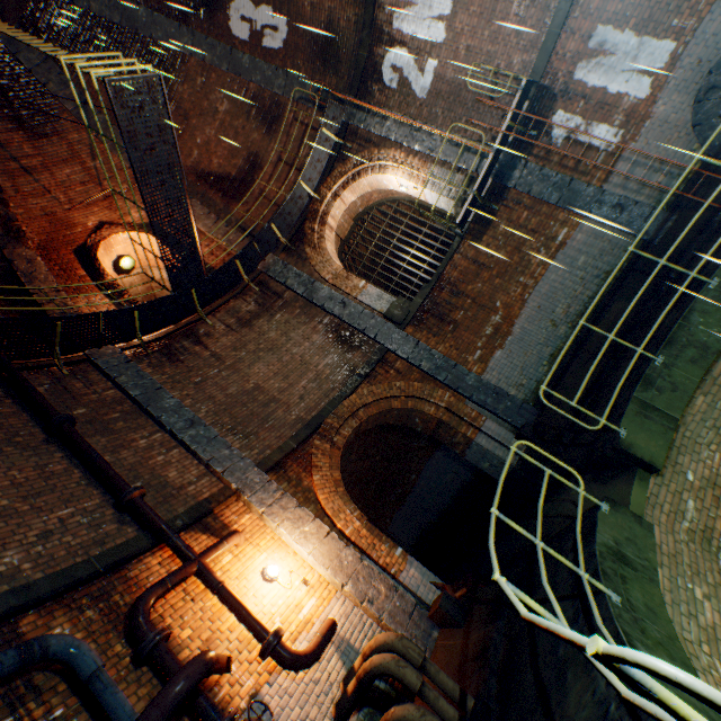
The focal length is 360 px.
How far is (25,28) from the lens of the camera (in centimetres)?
990

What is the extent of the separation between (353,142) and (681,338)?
10243mm

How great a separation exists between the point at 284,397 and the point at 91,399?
13.3 feet

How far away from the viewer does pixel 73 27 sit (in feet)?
34.2

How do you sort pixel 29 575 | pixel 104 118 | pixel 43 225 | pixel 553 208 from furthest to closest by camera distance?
pixel 104 118, pixel 43 225, pixel 553 208, pixel 29 575

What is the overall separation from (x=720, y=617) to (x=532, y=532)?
283cm

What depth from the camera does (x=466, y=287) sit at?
33.9 ft

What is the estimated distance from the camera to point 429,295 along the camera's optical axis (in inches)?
417

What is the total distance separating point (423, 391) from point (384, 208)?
890 cm

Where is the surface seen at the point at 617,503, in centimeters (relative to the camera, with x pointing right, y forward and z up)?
(341, 477, -189)

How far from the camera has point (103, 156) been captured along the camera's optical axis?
37.4 feet

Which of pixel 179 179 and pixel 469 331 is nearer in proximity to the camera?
pixel 179 179

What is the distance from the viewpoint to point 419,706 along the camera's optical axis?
3.96m

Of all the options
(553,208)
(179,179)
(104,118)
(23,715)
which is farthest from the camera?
(104,118)

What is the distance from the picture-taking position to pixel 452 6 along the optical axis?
885 cm

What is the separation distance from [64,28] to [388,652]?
16912 mm

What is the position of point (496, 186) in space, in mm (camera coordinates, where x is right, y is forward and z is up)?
(3719, 9875, 4768)

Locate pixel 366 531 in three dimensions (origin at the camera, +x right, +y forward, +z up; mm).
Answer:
(122, 7094, -3358)

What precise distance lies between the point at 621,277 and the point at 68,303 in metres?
14.0

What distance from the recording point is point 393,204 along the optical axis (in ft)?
47.9

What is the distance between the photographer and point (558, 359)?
238 inches

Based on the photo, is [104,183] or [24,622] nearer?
[24,622]
